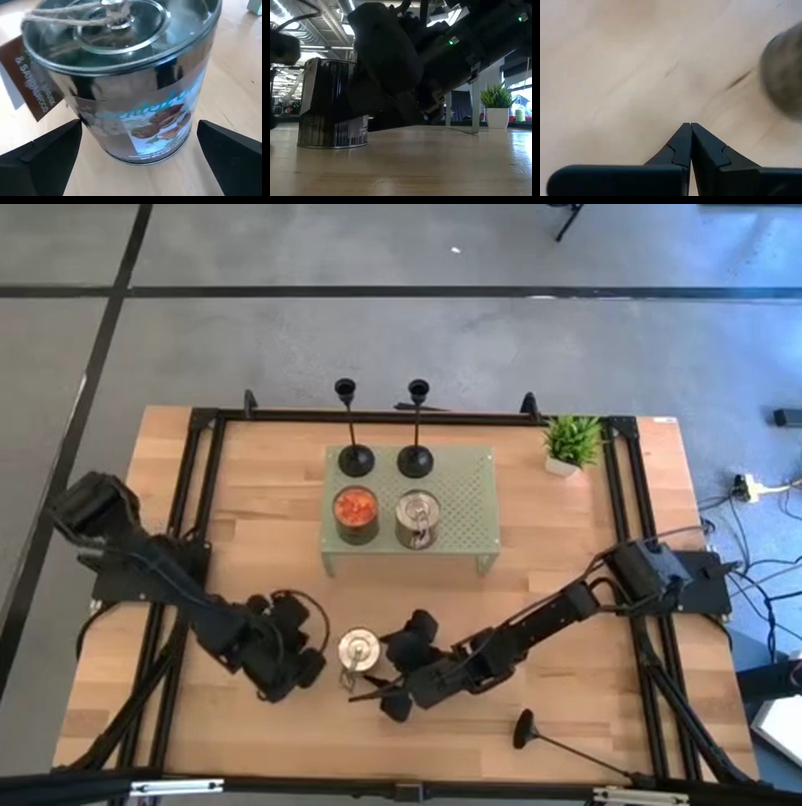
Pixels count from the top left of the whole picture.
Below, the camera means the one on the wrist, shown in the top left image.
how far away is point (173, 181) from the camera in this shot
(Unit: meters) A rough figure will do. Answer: 0.11 m
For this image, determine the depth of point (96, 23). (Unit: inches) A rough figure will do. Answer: 3 in
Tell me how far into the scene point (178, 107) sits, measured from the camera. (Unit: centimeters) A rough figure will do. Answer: 7 cm
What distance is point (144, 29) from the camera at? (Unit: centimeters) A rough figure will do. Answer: 6 cm
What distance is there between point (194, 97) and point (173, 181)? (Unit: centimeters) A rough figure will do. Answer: 6 cm
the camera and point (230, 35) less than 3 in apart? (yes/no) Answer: no
